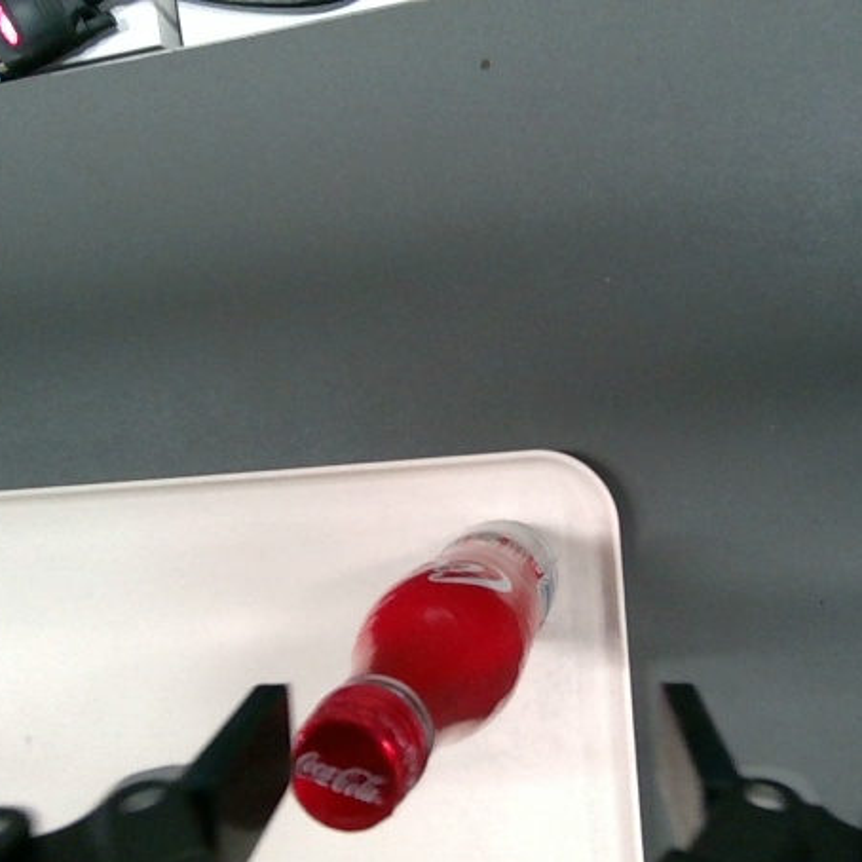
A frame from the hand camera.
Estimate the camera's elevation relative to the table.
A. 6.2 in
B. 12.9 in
B
